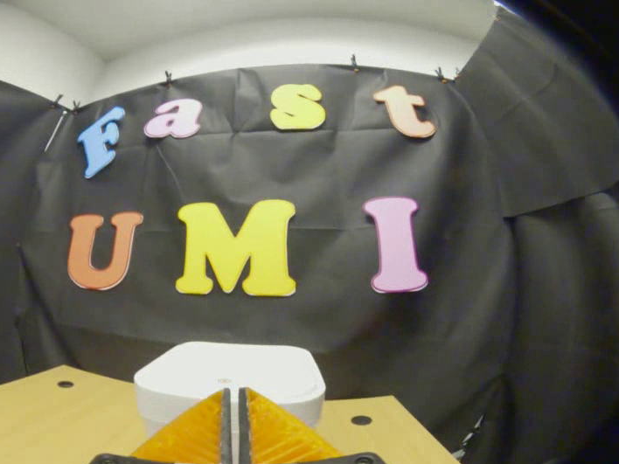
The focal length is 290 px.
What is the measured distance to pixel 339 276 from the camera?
746mm

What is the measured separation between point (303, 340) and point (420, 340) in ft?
1.14

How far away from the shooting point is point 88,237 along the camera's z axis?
2.450 feet

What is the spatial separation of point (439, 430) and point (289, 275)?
795mm

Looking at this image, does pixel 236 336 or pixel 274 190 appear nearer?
pixel 236 336

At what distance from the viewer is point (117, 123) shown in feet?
2.93

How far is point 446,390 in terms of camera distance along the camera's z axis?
2.175 feet

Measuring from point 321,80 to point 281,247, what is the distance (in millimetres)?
773

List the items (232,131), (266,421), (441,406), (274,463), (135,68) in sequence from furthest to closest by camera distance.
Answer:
1. (135,68)
2. (232,131)
3. (441,406)
4. (266,421)
5. (274,463)

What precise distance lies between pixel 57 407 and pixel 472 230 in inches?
51.73

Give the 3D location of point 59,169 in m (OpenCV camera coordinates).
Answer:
(-1.001, -0.355, 0.793)

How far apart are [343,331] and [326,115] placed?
0.79 metres

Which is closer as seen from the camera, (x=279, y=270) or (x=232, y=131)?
(x=279, y=270)

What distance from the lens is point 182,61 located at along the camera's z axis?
1.07m

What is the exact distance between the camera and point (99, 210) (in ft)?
2.57

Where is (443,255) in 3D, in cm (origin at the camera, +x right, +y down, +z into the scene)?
(40.3, 6.2, 75.6)

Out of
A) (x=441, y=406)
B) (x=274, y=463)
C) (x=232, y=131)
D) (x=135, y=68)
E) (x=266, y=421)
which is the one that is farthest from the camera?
(x=135, y=68)

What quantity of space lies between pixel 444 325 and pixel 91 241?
118.8 cm

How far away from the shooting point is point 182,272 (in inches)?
29.55

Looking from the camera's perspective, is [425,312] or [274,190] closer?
[425,312]

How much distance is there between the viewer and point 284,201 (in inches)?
31.92

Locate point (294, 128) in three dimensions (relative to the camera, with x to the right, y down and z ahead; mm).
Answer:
(-33, -398, 892)

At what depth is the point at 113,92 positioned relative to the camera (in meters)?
1.03
